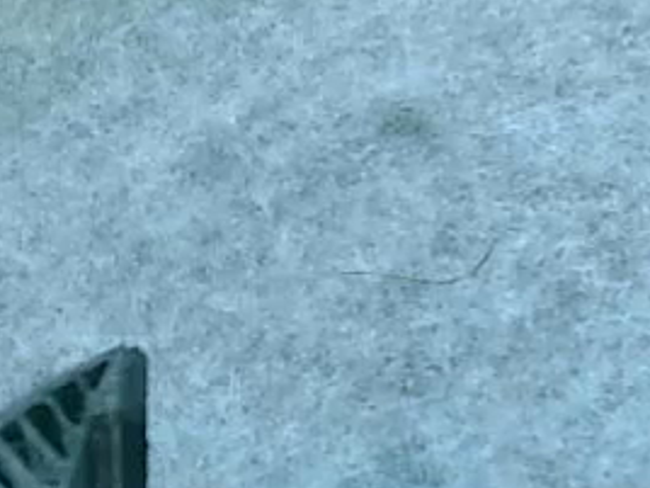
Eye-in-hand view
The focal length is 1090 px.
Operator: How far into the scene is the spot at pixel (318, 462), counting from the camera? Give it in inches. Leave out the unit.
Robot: 7.2
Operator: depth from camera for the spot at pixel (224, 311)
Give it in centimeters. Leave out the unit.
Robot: 19.8
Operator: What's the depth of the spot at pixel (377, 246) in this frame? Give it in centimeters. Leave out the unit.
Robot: 19.9
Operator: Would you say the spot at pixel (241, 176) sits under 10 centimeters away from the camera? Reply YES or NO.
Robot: NO.
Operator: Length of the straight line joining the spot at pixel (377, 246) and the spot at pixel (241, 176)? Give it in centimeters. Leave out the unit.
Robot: 3.1
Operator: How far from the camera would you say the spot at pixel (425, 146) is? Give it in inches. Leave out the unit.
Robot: 8.1
